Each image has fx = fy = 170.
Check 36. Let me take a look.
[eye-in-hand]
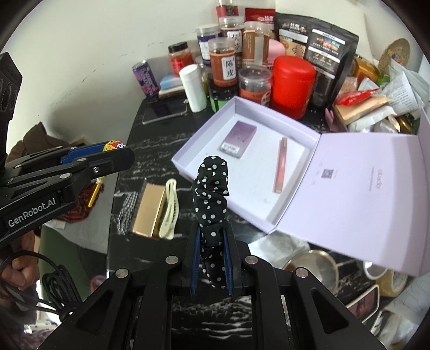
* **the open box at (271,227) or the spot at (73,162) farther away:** The open box at (271,227)
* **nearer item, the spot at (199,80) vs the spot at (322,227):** The spot at (322,227)
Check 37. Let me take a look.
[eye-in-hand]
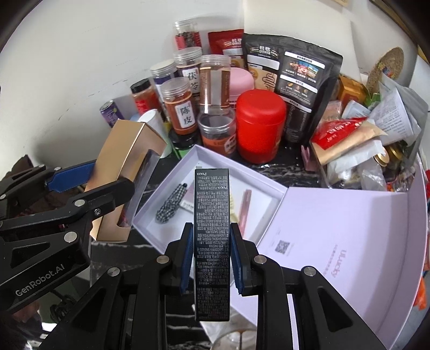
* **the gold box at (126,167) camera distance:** 0.112m
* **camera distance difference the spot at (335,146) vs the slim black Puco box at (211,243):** 0.154m
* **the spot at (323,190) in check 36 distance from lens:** 0.198m
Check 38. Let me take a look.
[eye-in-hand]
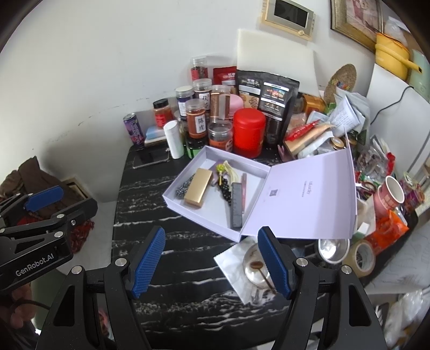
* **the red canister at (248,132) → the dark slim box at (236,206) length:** 0.222m
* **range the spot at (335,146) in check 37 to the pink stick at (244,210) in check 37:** 0.230m
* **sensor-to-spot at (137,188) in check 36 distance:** 0.359m
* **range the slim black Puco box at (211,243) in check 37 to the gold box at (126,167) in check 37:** 0.082m
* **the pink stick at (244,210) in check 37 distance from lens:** 0.319m
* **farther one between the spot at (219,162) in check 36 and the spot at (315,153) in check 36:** The spot at (315,153) in check 36
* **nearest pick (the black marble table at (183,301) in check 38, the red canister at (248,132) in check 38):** The black marble table
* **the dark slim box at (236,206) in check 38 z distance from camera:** 0.401m
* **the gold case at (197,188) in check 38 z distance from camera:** 0.434m
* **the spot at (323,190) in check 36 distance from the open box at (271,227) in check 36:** 0.098m
